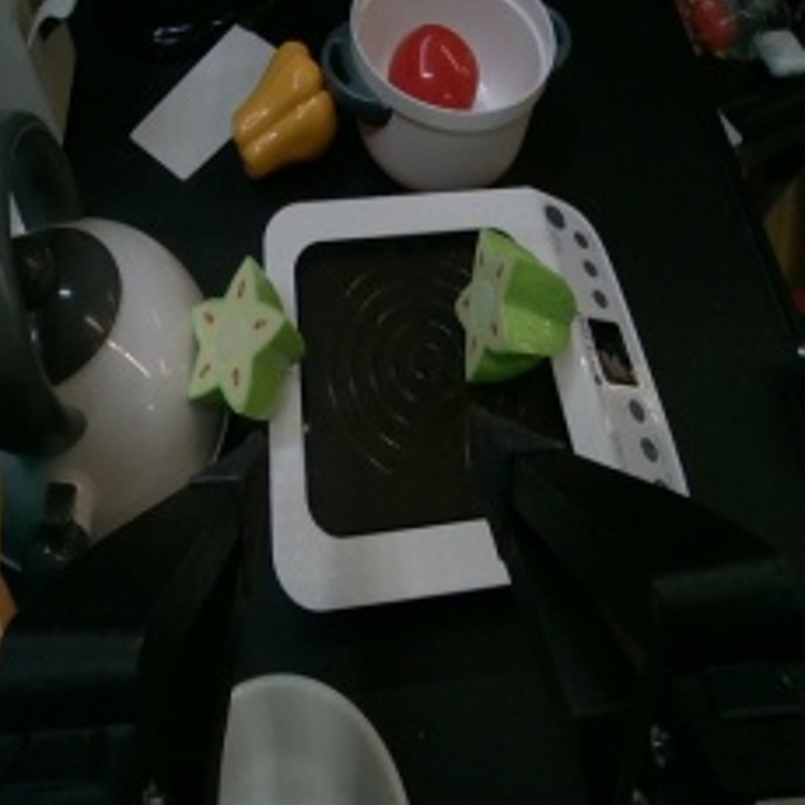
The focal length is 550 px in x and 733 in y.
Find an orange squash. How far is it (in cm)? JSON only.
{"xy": [288, 113], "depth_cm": 31.2}
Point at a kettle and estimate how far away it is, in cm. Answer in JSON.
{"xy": [50, 295], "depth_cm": 19.8}
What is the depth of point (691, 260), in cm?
32.0
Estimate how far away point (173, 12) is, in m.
0.385
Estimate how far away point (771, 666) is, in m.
0.072
